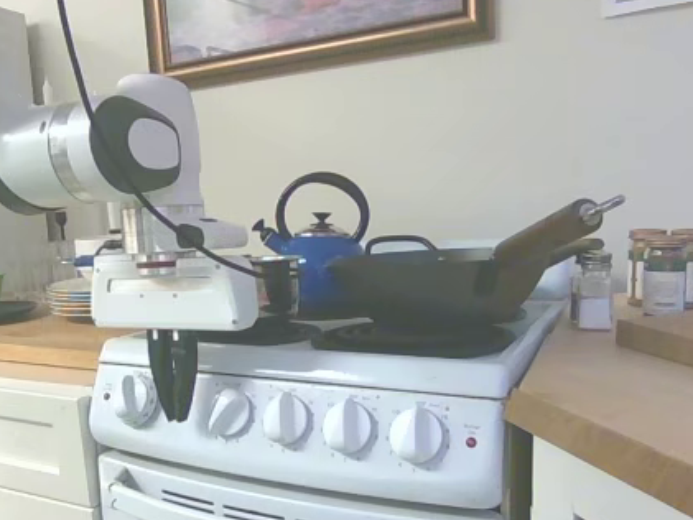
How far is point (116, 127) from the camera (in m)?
0.545
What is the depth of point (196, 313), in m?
0.646
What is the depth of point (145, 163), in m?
0.567
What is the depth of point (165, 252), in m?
0.635
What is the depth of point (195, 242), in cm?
62.1
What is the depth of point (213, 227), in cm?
62.8
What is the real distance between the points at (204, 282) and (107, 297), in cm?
13.0
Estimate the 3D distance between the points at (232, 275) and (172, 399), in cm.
15.8
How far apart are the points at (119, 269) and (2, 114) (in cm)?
18.7
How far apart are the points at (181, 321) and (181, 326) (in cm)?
0.7
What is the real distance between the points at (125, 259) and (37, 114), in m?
0.172
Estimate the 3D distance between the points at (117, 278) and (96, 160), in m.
0.183
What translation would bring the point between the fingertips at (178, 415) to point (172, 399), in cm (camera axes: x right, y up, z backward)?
-0.4, 2.0, 1.2
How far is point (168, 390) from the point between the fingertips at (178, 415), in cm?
3.1
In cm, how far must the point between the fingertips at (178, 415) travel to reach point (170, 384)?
3.6
